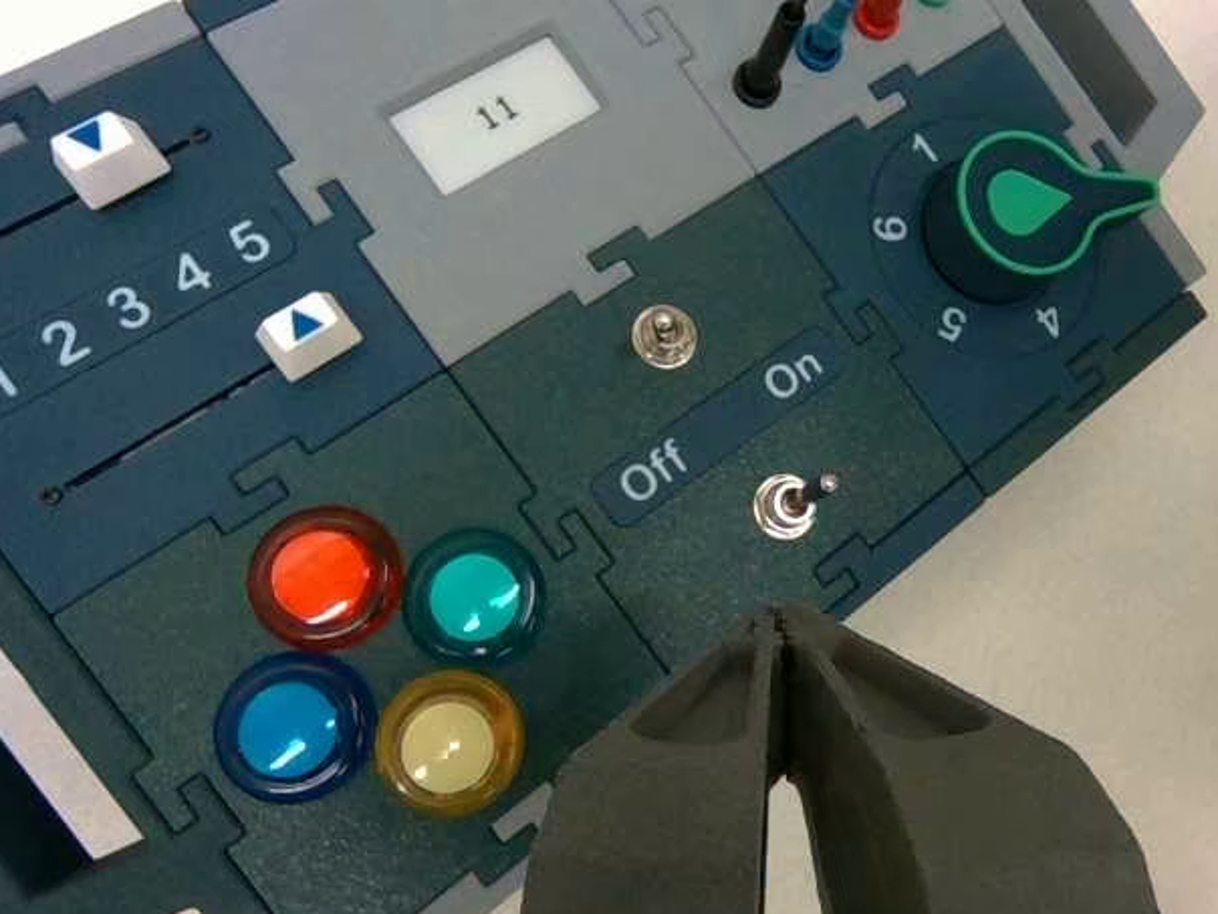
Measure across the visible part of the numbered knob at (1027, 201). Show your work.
Actual size ~ 4.3 cm
Edges: (981, 139), (1074, 264)
Apparent size = sqrt((1074 - 981)**2 + (264 - 139)**2) = 156 px
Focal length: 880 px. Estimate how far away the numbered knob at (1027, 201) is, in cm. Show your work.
Distance = focal length * actual size / apparent size = 880 * 4.3 / 156 = 24.3 cm
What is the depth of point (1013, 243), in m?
0.236
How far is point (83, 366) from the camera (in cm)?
19.6
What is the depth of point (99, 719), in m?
0.187
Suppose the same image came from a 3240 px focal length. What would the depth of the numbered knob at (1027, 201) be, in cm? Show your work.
Distance = focal length * actual size / apparent size = 3240 * 4.3 / 156 = 89.3 cm
